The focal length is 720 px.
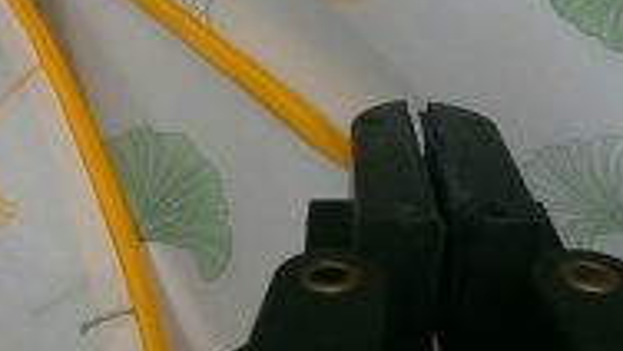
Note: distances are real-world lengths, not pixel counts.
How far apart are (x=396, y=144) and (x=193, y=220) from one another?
0.116 meters

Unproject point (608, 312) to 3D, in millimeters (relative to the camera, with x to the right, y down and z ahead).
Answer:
(28, 13, 66)

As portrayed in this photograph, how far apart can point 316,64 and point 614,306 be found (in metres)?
0.157

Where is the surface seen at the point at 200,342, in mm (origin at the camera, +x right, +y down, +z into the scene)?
(-28, 43, 192)

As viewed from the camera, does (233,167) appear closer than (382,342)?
No

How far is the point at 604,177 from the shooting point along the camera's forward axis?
0.645 ft

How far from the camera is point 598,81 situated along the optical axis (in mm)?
207

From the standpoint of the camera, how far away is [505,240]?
79 millimetres

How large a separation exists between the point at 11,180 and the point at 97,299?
4.6cm

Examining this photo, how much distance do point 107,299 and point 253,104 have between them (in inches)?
2.66

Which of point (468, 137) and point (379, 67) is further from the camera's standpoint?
point (379, 67)

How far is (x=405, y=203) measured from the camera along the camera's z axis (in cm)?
8.3

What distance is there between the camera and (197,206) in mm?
205

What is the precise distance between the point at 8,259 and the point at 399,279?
0.515ft

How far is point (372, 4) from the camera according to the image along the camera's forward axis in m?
0.224

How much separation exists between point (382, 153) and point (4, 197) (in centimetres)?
15.4

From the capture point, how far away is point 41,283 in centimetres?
20.3

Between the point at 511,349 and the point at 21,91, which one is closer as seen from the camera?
the point at 511,349

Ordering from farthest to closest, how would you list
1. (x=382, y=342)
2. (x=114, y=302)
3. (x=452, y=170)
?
1. (x=114, y=302)
2. (x=452, y=170)
3. (x=382, y=342)

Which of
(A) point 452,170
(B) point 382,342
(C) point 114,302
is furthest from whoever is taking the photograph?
(C) point 114,302

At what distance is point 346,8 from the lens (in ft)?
0.737

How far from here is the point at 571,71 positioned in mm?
209

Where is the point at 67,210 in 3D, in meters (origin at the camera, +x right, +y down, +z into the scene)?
(-0.069, 0.009, 0.210)
